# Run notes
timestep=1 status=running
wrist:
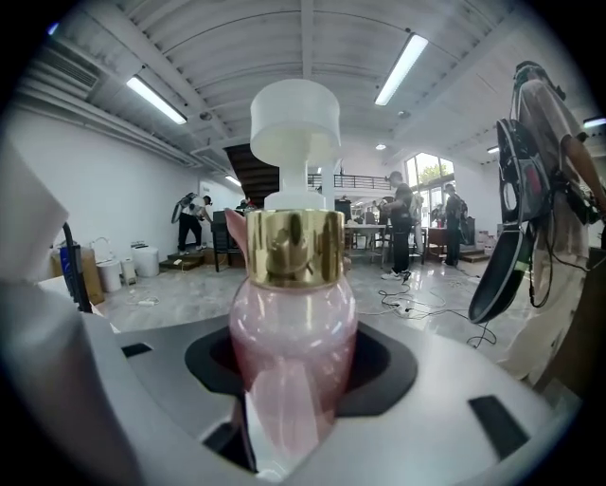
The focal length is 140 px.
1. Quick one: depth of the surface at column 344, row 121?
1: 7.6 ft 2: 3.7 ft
1
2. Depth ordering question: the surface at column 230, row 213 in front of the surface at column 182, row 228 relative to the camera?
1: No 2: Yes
2
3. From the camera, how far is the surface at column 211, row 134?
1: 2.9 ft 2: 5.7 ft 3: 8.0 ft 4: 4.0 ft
3
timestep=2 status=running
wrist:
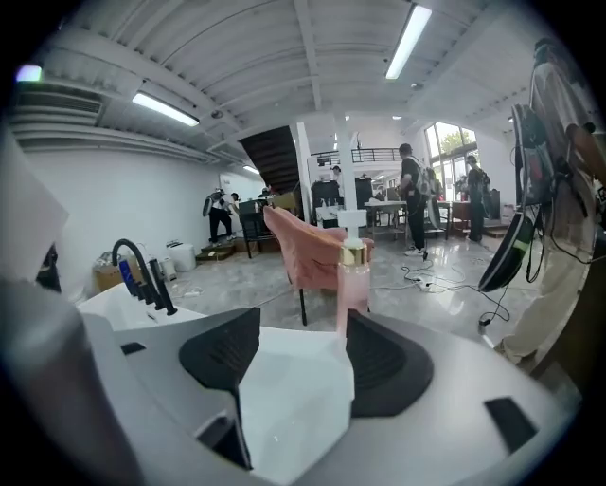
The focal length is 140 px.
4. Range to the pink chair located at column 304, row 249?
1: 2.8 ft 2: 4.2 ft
1
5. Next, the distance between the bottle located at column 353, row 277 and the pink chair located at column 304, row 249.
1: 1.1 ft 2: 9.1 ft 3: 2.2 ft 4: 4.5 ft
3
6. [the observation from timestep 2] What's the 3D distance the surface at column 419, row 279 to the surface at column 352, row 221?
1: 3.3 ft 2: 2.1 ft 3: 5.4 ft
3
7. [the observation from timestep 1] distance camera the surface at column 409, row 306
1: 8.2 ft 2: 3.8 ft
2
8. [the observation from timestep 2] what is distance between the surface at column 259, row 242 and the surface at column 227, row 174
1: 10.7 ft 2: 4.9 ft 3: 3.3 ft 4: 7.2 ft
1
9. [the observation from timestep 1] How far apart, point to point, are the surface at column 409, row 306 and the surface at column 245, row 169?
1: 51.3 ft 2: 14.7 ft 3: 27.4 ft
2
